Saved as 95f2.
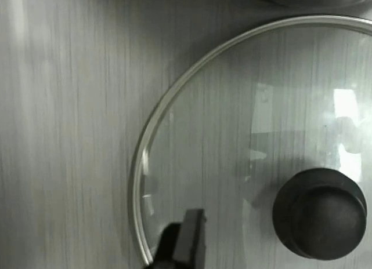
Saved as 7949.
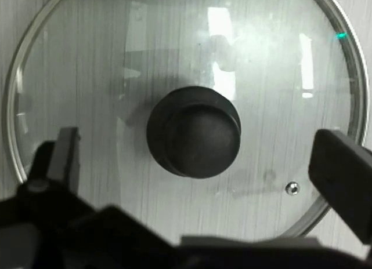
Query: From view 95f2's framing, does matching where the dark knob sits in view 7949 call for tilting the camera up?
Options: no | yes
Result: no
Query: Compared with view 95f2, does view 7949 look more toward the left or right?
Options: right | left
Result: right
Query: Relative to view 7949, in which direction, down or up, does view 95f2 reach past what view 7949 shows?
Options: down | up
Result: up
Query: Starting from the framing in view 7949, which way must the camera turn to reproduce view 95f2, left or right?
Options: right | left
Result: left
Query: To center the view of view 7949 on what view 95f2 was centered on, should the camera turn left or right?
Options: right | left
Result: left
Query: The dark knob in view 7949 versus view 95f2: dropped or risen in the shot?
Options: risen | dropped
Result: risen
